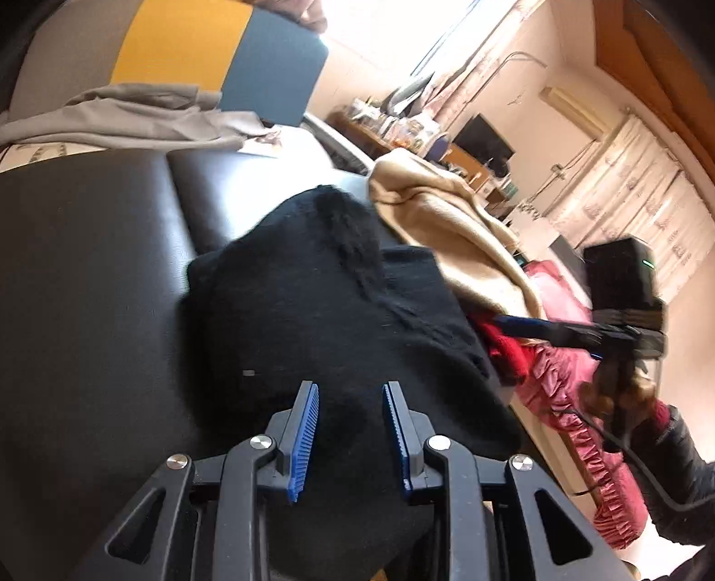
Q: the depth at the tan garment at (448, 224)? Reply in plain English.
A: It's roughly 480 mm from the lens.
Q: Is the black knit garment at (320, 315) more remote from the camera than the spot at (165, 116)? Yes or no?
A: No.
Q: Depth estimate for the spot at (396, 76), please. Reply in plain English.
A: Maybe 1346 mm.
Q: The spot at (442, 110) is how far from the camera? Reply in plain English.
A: Its depth is about 1488 mm.
